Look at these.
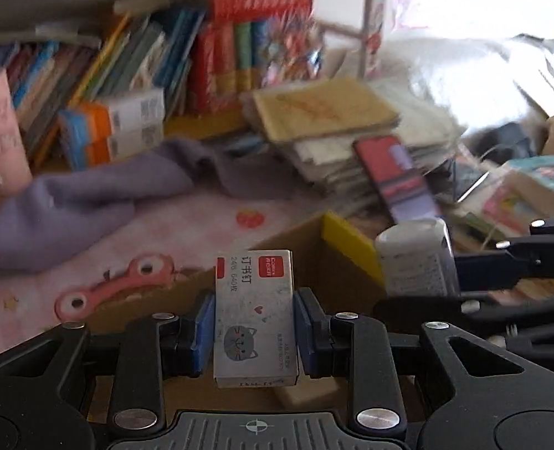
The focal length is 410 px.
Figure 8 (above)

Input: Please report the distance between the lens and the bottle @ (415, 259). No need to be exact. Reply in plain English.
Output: 0.16 meters from the camera.
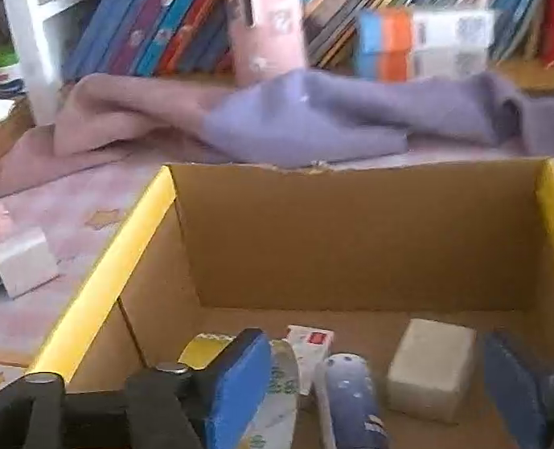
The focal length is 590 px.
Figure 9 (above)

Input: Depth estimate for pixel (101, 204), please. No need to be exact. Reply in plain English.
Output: Estimated at 0.59 meters.
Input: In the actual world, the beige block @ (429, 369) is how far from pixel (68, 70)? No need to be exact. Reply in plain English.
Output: My estimate is 0.65 meters.
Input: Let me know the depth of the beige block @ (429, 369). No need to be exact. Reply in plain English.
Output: The camera is 0.32 meters from the beige block @ (429, 369).
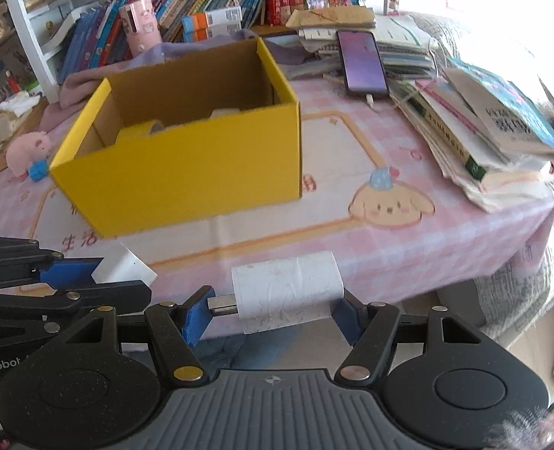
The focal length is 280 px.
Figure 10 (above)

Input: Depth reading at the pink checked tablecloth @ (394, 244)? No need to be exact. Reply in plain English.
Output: 0.27 meters, roughly.
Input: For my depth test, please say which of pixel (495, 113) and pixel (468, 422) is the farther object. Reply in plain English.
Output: Probably pixel (495, 113).
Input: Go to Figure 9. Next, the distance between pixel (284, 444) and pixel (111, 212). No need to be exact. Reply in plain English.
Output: Somewhere around 0.33 meters.
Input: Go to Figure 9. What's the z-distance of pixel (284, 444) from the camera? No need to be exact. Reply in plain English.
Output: Looks like 0.32 meters.
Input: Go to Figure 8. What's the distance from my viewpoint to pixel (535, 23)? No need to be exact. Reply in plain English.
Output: I'd estimate 1.74 meters.
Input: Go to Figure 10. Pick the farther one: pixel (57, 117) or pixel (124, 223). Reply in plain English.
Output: Pixel (57, 117), it's more distant.
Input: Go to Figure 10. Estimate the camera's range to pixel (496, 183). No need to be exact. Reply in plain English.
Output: It's 0.29 meters away.
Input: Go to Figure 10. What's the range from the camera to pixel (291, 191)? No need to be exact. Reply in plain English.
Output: Estimated at 0.29 meters.
